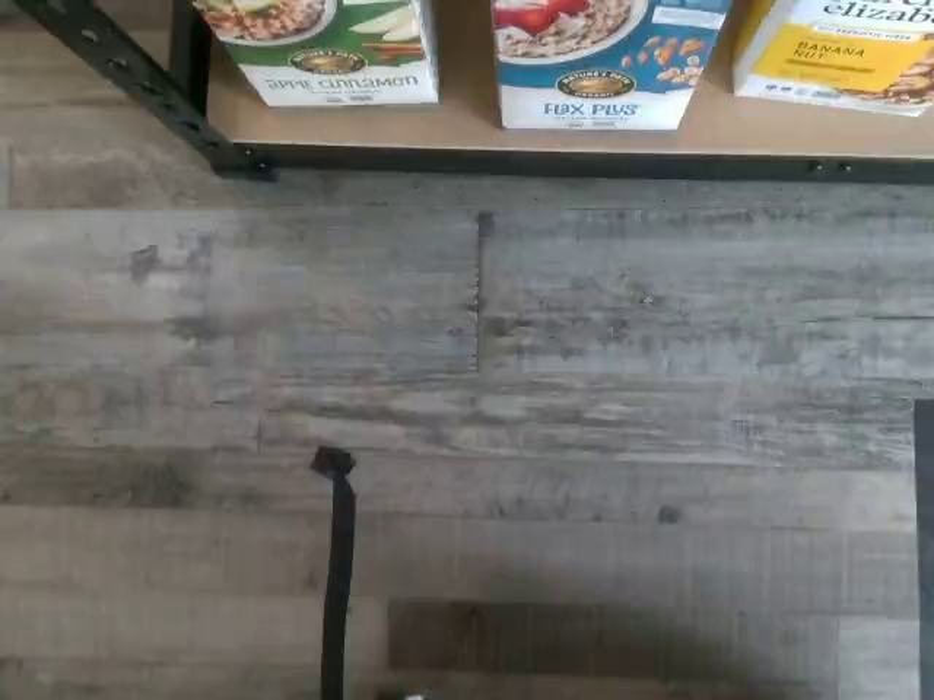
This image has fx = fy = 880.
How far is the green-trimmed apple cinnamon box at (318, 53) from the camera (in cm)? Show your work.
Actual size ~ 12.9 cm
Opposite edges: (229, 53), (435, 53)
Size in pixels = 435 - 229 = 206 px
Distance = focal length * actual size / size in pixels = 880 * 12.9 / 206 = 55.1 cm
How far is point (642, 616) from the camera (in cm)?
69.6
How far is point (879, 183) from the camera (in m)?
0.692
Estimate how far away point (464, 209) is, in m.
0.722
